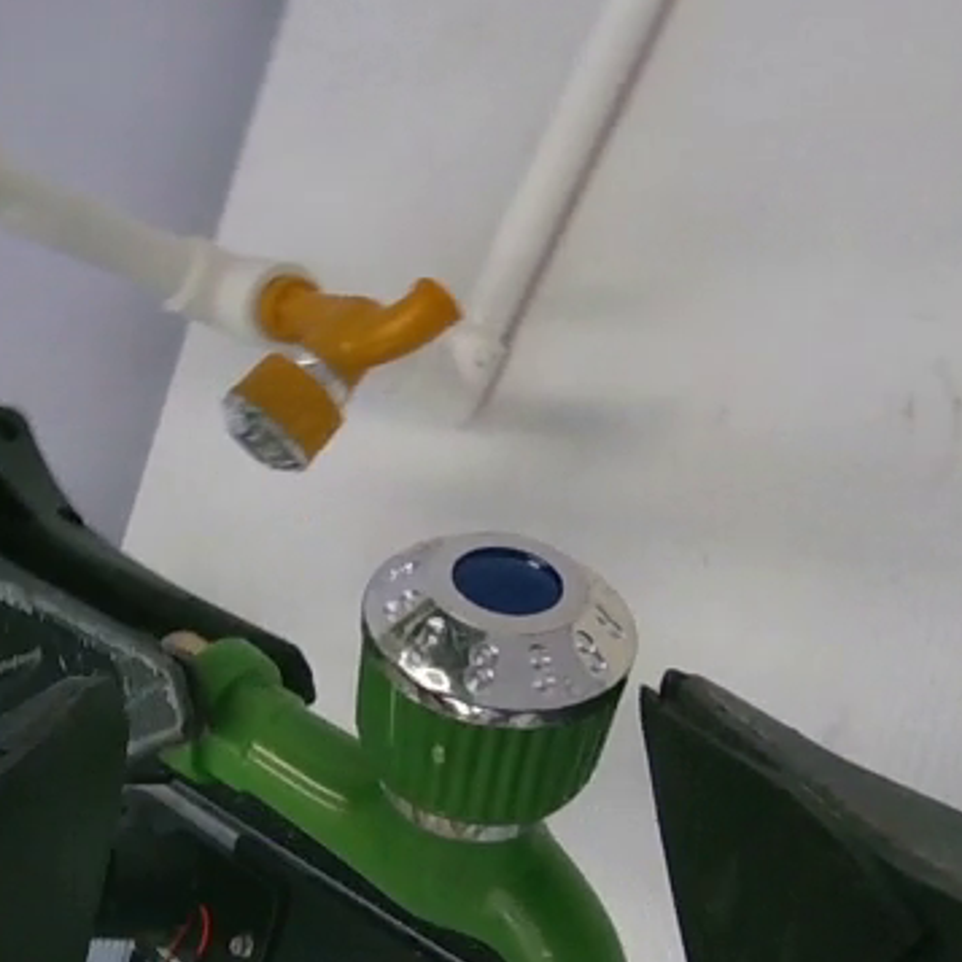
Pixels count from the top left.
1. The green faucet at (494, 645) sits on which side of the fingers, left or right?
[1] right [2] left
[1]
